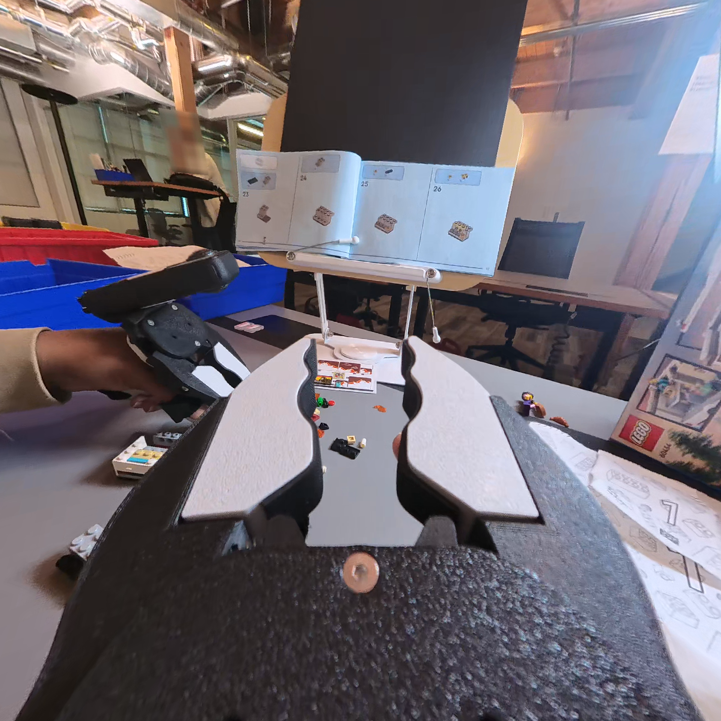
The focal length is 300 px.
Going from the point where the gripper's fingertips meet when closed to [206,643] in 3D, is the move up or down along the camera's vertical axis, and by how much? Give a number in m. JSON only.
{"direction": "down", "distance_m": 0.048}

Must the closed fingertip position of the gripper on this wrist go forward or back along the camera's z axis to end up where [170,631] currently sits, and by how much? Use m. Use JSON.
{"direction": "back", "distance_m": 0.101}

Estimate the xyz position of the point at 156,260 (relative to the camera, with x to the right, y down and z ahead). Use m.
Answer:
(-0.452, -0.222, 0.671)

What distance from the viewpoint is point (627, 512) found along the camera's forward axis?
0.235 metres

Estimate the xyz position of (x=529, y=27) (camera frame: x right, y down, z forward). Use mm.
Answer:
(1860, -3656, 3326)

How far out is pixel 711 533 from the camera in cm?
23.1

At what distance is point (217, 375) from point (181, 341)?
4.4 centimetres

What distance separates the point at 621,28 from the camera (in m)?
3.434

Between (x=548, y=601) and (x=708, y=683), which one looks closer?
(x=548, y=601)

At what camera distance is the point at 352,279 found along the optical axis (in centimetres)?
193.7

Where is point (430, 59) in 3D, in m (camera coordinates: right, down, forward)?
(0.085, -0.368, 0.370)

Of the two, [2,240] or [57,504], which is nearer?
[57,504]

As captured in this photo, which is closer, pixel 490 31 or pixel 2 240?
pixel 490 31

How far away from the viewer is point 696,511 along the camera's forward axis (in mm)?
247

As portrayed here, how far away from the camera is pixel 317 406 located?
36.7 cm

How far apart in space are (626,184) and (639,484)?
539.1 cm

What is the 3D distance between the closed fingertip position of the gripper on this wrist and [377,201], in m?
0.321

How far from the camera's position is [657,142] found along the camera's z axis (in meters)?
3.637

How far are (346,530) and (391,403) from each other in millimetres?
189

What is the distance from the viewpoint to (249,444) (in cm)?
7.7

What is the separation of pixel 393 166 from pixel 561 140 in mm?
5572

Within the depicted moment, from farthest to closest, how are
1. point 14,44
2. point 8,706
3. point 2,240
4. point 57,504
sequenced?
point 14,44
point 2,240
point 57,504
point 8,706

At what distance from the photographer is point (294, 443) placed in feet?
0.254

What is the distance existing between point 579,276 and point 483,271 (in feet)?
15.313

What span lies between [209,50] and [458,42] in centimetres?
538.3

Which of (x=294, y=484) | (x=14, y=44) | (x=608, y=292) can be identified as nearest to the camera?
(x=294, y=484)

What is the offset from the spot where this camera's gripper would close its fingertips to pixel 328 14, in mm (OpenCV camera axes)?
(-42, -442, 249)
